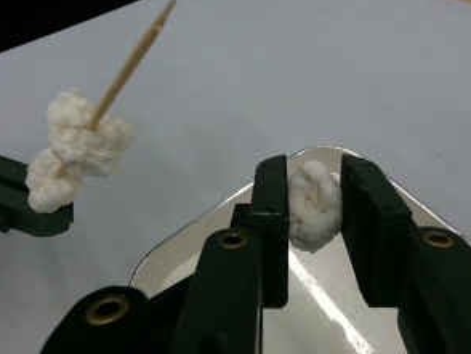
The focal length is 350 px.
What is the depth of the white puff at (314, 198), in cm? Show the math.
Real size ≈ 2.6 cm
Opposite edges: (313, 160), (316, 250)
Size in pixels = √((316 - 313)² + (250 - 160)²) = 90 px
Depth = focal length × real size / size in pixels = 350 × 2.6 / 90 = 10.1 cm
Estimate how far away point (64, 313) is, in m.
0.186
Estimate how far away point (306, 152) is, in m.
0.215
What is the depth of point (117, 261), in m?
0.203
